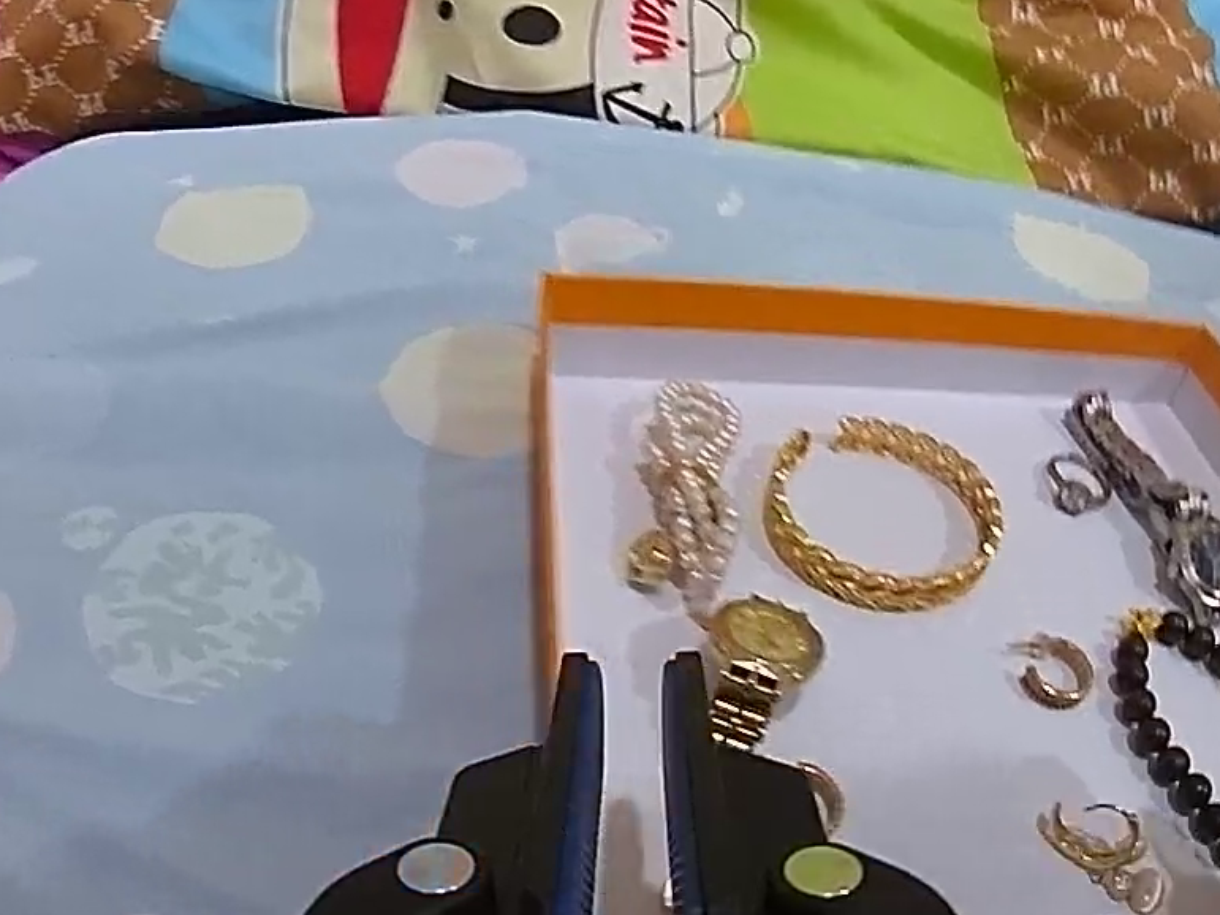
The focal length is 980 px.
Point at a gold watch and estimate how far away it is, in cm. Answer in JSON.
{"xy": [768, 645], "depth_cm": 17.7}
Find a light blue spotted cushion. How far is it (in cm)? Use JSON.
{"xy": [125, 588], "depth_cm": 18.3}
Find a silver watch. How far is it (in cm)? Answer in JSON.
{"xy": [1198, 551], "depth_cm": 21.7}
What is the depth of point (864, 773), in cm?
17.6
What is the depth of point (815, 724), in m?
0.18
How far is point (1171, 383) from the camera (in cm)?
27.5
